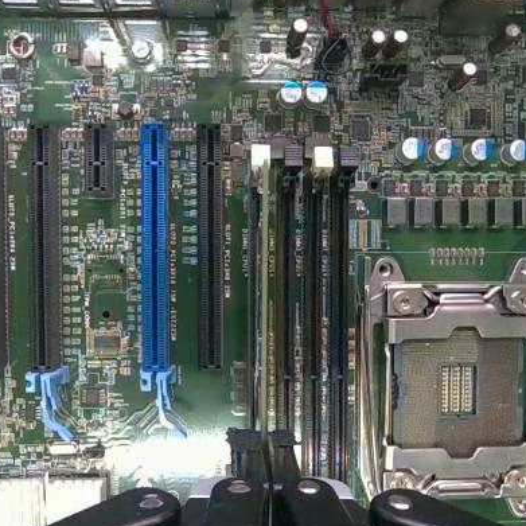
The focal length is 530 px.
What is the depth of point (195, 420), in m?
0.206
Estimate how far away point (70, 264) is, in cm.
20.2
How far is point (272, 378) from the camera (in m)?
0.205
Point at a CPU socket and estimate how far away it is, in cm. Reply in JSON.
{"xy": [459, 396], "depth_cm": 20.7}
